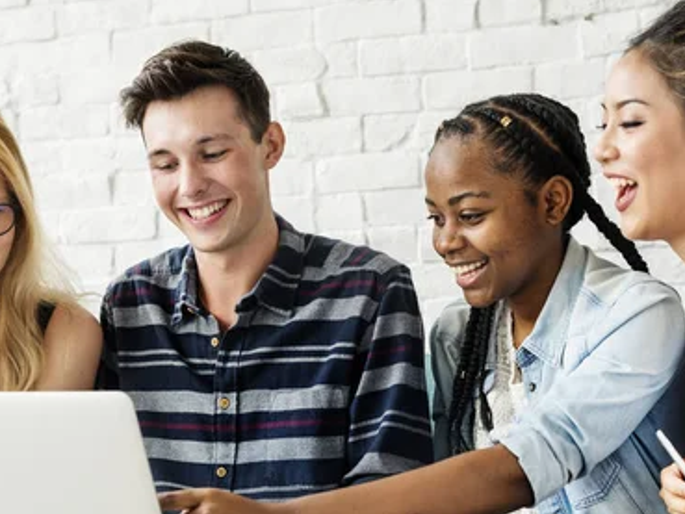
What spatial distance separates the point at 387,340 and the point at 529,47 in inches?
41.9

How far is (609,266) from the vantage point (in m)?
1.94

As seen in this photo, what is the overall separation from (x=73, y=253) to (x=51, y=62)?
17.2 inches

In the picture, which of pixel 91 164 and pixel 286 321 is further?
pixel 91 164

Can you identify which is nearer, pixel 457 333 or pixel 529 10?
pixel 457 333

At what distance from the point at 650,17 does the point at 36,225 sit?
1.29 m

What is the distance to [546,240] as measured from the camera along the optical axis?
1944 millimetres

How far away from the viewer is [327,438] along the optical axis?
75.2 inches

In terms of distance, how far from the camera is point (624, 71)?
176 centimetres

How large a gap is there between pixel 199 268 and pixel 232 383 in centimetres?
21

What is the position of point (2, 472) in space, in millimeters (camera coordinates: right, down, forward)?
(-383, 243, 1542)

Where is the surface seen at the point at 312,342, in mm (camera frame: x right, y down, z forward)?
(-43, 122, 1962)

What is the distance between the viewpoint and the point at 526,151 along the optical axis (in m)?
1.95

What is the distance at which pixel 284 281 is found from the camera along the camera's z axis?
2.00m

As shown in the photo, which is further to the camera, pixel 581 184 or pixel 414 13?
pixel 414 13

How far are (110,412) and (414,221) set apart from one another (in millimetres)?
1464

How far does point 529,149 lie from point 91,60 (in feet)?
4.71

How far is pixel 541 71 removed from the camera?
2.78 metres

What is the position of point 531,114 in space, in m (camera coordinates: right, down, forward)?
(0.27, -0.21, 1.98)

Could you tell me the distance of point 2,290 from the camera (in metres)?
2.22

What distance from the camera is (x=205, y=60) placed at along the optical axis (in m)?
2.04
